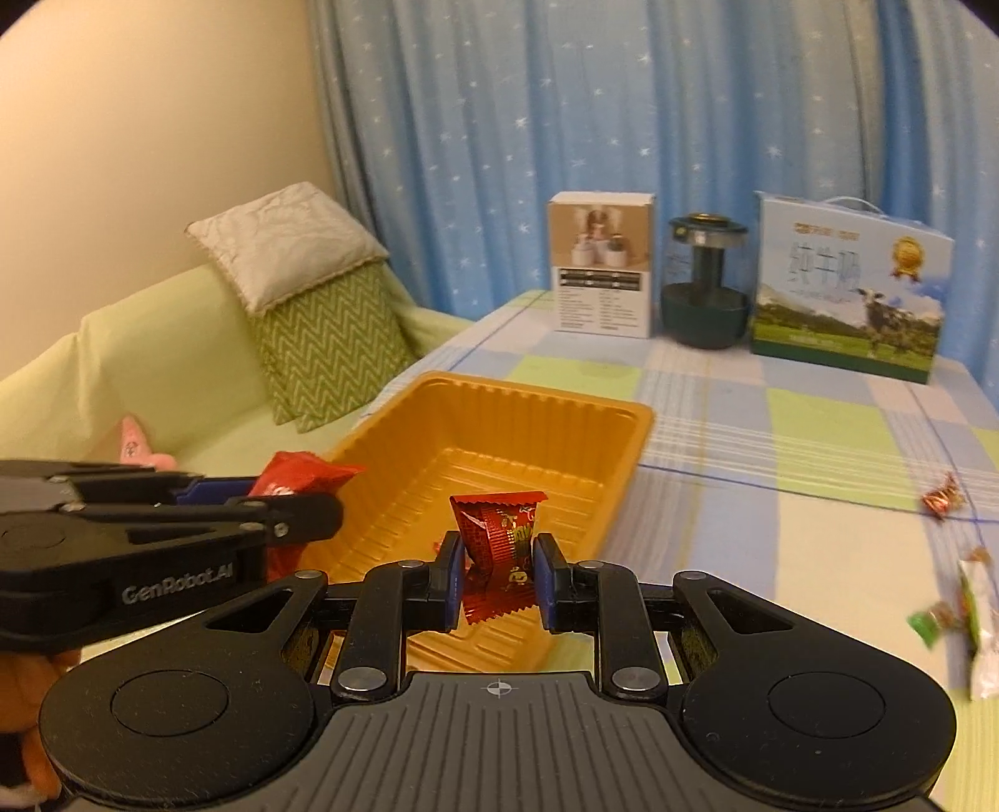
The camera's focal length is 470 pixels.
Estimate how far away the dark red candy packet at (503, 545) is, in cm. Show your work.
Physical size: about 3.7 cm
Opposite edges: (497, 493), (512, 612)
Size in the image = sqrt((512 - 497)^2 + (612 - 493)^2) = 120 px
Distance = focal length * physical size / size in the image = 470 * 3.7 / 120 = 14.5 cm
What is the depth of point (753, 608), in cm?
7.2
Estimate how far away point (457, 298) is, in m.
1.343
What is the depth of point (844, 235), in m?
0.403
